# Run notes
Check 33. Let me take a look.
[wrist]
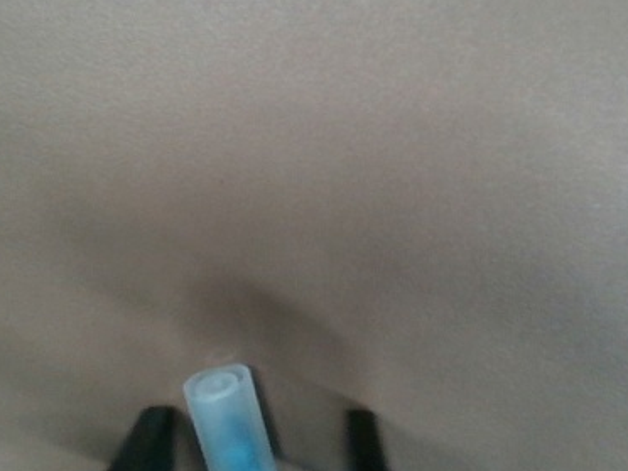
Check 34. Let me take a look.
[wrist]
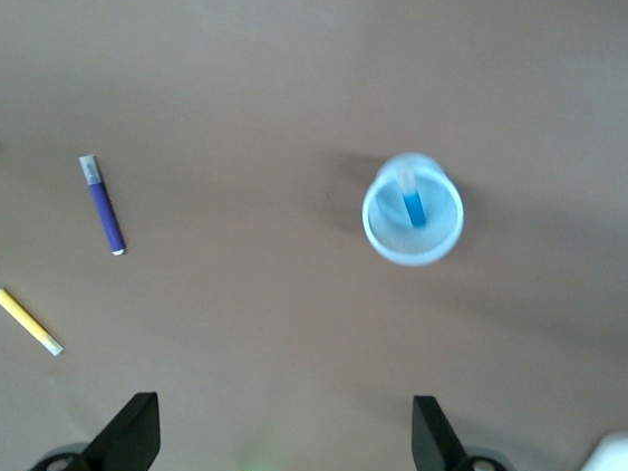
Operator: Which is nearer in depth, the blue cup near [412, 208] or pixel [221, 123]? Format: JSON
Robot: {"result": "blue cup near [412, 208]"}
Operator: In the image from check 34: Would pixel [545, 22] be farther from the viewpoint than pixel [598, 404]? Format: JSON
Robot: {"result": false}
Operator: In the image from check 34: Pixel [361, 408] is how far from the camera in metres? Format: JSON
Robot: {"result_m": 0.587}
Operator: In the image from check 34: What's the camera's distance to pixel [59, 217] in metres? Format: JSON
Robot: {"result_m": 0.589}
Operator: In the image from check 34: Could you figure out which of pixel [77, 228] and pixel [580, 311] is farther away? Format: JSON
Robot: {"result": "pixel [77, 228]"}
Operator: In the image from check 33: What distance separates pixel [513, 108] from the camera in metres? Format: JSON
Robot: {"result_m": 0.138}
